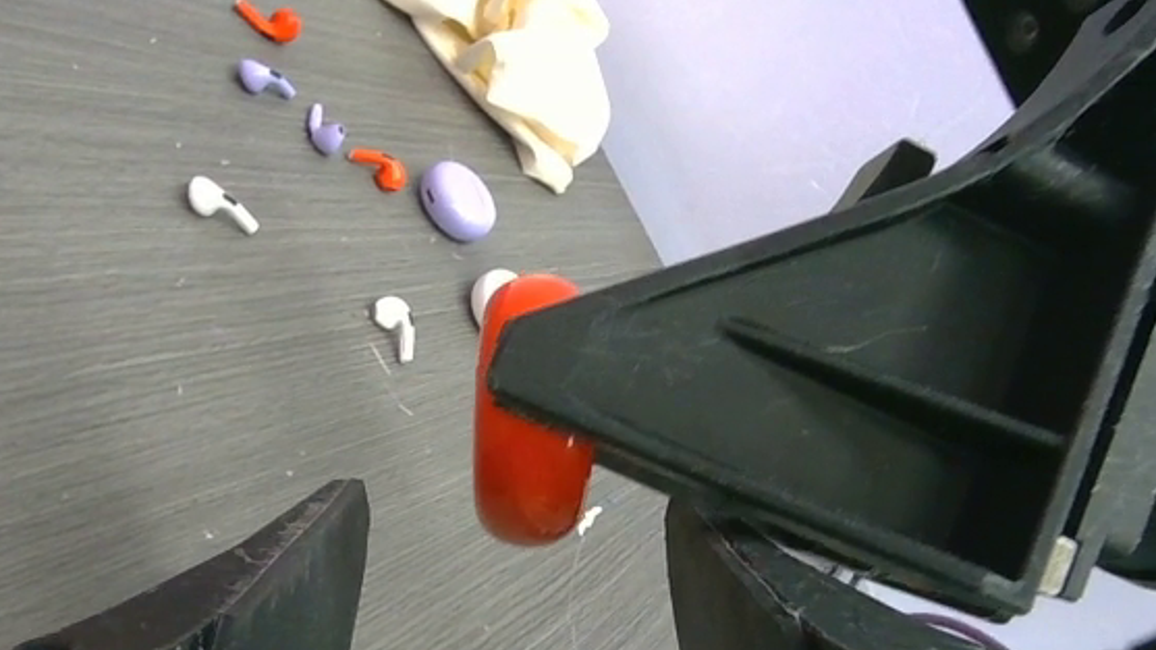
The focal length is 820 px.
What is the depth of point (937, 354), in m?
0.12
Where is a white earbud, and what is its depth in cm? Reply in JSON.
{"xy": [208, 198], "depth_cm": 33.4}
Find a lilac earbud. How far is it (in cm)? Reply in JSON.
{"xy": [256, 75], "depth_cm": 38.9}
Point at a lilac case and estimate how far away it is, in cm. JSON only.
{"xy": [457, 204], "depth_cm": 45.7}
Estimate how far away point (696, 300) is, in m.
0.12
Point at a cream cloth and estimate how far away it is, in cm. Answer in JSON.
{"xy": [494, 3], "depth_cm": 52.6}
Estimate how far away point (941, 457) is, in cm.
12.2
